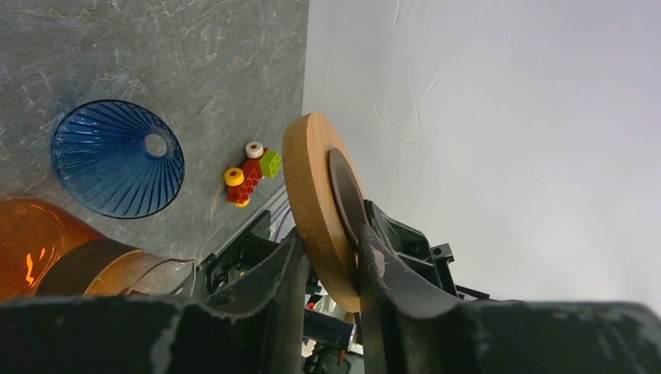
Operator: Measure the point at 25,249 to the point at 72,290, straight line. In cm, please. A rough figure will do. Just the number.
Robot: 11
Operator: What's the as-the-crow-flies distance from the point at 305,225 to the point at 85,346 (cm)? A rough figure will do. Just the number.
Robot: 10
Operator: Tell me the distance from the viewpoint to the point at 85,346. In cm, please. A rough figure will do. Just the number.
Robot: 3
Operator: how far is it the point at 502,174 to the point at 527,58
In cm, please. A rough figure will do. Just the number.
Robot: 24
